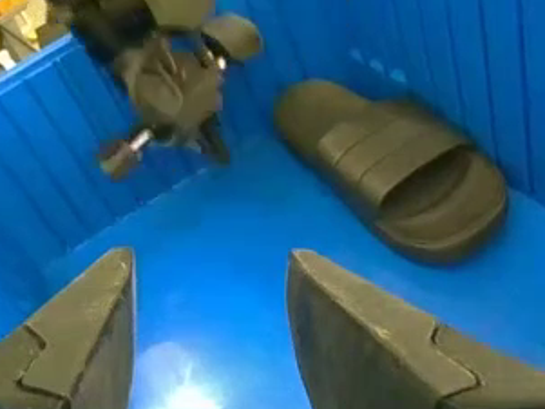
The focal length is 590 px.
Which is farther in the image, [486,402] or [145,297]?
[145,297]

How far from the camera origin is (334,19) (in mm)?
572

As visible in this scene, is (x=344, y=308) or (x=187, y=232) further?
(x=187, y=232)

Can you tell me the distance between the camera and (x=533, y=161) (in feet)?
1.446

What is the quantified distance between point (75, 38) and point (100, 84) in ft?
0.153

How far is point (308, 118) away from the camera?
1.784ft

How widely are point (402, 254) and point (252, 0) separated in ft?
0.874

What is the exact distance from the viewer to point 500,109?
43.9 cm

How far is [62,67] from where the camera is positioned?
0.498m

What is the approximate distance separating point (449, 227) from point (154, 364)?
9.50 inches

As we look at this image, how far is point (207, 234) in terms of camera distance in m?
0.546

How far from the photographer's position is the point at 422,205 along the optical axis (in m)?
0.460

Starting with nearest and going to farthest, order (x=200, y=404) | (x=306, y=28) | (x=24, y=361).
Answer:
(x=24, y=361), (x=200, y=404), (x=306, y=28)

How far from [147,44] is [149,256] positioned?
0.200m

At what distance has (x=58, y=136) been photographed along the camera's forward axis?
52.3 centimetres

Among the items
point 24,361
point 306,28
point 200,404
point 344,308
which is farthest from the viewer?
point 306,28

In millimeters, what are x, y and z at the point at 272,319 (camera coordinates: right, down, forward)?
(-2, 87, 460)

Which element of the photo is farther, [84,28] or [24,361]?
[84,28]

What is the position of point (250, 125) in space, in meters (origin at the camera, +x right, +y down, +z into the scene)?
(-0.024, -0.081, 0.609)

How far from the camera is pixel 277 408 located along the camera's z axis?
0.408 meters

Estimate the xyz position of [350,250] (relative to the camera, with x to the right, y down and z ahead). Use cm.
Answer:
(5.9, 3.6, 48.8)

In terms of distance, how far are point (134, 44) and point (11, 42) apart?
4.476 feet

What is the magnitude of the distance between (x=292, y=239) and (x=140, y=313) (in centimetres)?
14.4
